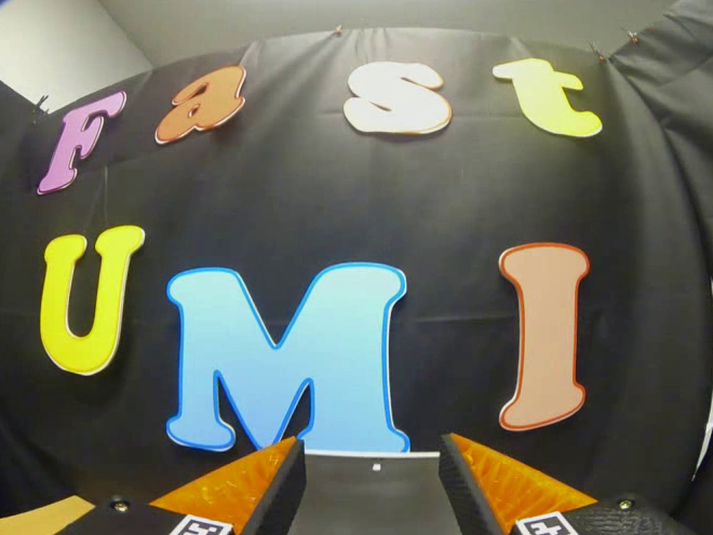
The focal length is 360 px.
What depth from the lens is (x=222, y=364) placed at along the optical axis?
0.411 m

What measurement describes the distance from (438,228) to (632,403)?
17.39 inches

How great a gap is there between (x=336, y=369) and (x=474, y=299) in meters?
0.190

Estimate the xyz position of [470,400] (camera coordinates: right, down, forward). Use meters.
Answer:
(0.141, 0.180, 0.389)

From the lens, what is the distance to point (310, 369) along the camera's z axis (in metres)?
0.396

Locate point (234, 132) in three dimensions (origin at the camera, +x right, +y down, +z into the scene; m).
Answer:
(-0.198, -0.261, 0.528)

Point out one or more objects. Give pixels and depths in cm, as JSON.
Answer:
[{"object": "cloth wall", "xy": [434, 196], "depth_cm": 45.7}, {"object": "raised lid", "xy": [375, 513], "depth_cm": 16.0}]

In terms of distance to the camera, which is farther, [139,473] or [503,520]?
[139,473]

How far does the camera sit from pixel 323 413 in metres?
0.382

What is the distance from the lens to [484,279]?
41.9cm

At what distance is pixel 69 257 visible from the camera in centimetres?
49.7

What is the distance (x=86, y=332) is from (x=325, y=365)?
1.395 feet

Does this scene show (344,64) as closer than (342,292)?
No

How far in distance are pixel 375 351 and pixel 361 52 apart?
59.1 centimetres

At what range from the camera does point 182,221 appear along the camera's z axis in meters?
0.487

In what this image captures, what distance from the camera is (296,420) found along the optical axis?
1.266 ft

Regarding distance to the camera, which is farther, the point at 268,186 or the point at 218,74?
the point at 218,74

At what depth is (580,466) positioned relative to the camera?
38.6 cm
